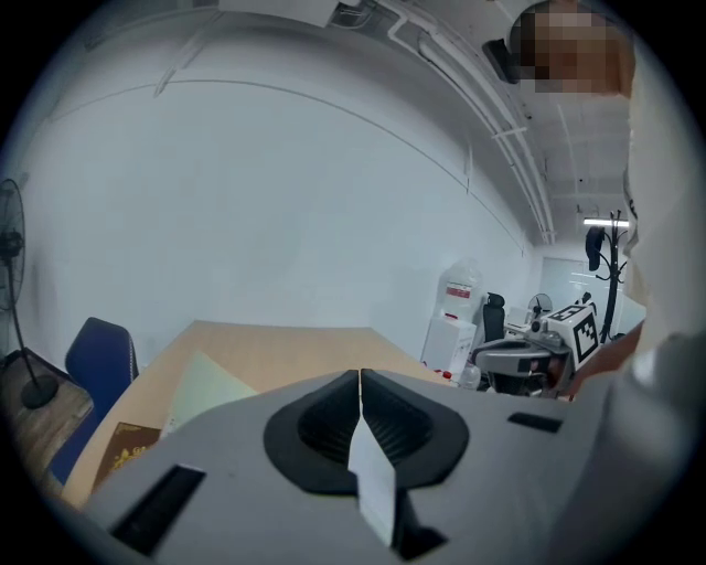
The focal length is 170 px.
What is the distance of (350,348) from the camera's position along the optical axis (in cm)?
73.7

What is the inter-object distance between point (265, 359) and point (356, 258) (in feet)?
2.285

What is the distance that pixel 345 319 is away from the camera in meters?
0.990

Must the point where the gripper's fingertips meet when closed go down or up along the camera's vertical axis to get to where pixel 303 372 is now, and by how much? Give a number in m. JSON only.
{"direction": "down", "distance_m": 0.238}

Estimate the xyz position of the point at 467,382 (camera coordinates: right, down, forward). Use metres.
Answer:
(1.011, 0.891, 1.215)

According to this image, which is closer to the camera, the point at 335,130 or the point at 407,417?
the point at 407,417

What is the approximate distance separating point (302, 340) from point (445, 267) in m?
1.252

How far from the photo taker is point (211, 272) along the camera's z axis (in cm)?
64.6

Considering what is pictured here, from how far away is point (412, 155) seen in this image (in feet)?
3.442

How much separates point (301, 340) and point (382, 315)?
0.575 metres

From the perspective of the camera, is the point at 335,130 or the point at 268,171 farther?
the point at 335,130

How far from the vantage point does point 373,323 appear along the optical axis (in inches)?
42.59

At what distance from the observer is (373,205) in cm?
96.9

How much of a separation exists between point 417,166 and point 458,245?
79.3 cm

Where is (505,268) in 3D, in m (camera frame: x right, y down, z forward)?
(2.307, -0.244, 2.043)

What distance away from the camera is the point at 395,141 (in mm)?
973

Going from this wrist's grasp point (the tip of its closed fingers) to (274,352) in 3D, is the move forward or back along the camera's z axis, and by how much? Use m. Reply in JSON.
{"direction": "forward", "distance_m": 0.462}

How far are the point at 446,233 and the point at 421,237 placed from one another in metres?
0.316

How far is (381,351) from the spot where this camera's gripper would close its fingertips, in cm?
70.0

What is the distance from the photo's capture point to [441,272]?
1321mm

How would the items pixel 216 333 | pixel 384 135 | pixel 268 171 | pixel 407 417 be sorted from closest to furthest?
1. pixel 407 417
2. pixel 216 333
3. pixel 268 171
4. pixel 384 135

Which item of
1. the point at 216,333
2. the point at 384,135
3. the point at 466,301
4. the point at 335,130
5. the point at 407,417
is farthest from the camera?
the point at 466,301

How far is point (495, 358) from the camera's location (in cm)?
16.8

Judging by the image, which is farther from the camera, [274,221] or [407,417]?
[274,221]

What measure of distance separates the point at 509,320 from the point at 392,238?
7.508ft

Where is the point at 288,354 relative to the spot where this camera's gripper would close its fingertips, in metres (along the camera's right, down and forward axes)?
(-0.266, 0.217, 0.474)

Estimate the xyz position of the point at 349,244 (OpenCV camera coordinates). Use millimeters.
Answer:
(-38, -231, 937)
